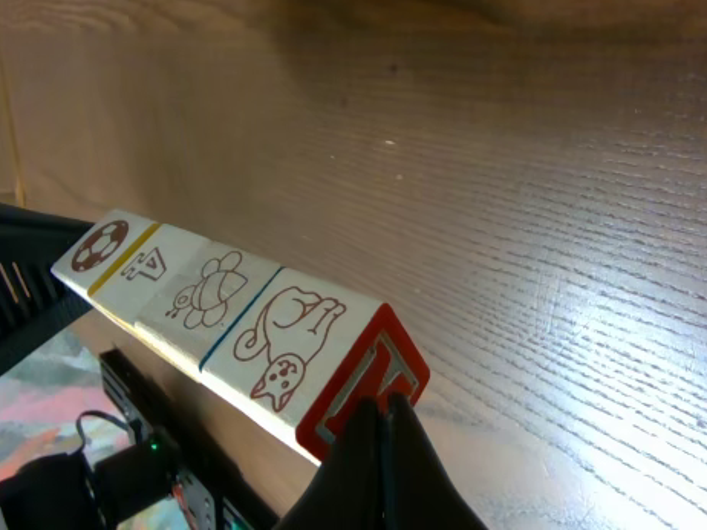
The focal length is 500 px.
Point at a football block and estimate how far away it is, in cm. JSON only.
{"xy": [289, 343], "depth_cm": 9.9}
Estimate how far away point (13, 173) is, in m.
0.81
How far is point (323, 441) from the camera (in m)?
0.09
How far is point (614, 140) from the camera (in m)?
0.17
